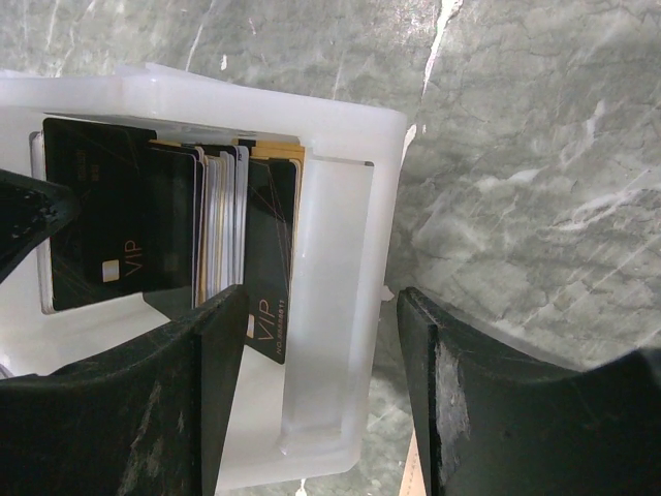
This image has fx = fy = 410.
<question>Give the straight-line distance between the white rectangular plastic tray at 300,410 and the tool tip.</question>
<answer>42 millimetres</answer>
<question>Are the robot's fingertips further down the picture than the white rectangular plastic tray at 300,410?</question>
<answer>no</answer>
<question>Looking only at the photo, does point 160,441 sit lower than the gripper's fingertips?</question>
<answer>yes</answer>
